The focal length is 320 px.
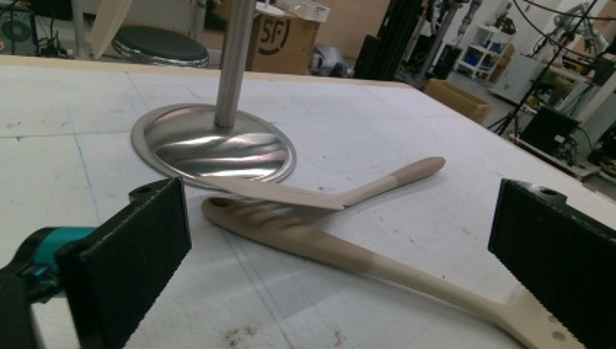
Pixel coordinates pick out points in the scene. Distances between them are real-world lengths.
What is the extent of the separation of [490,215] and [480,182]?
0.078 meters

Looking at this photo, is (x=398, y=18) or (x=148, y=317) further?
(x=398, y=18)

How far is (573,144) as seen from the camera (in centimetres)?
274.6

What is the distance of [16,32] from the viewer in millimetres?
1214

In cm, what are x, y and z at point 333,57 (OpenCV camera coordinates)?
(20.2, -93.9, 253.5)

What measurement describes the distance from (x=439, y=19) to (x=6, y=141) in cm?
380.2

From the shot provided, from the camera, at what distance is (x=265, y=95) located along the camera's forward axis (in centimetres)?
43.0

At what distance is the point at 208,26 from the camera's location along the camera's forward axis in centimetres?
239.1

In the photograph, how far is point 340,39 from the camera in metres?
3.164

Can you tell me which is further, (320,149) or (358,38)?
(358,38)

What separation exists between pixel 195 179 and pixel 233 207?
1.89 inches

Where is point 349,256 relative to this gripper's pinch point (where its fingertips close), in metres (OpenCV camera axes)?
(0.017, 0.047, 0.094)

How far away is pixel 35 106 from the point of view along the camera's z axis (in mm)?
262

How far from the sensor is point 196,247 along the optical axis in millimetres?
196

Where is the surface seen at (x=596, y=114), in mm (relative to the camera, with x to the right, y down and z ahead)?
(2560, -534, 2783)

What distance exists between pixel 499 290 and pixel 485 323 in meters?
0.045

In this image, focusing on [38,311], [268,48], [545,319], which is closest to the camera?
[38,311]

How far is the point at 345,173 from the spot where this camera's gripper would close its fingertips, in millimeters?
211

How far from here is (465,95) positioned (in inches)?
86.23

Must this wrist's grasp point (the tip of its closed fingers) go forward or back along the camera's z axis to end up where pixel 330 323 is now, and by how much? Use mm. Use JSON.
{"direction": "forward", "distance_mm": 67}

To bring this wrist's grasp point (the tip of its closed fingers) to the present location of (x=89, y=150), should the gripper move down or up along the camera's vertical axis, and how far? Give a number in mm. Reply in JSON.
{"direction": "up", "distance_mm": 25}

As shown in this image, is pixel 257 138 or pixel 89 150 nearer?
pixel 89 150

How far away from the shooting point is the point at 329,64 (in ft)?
8.261

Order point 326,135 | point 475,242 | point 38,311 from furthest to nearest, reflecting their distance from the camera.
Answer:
point 326,135 > point 475,242 > point 38,311

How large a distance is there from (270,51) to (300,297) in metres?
1.811

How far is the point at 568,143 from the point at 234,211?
11.374ft

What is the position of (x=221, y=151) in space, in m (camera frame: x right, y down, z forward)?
(-0.074, -0.019, 0.271)
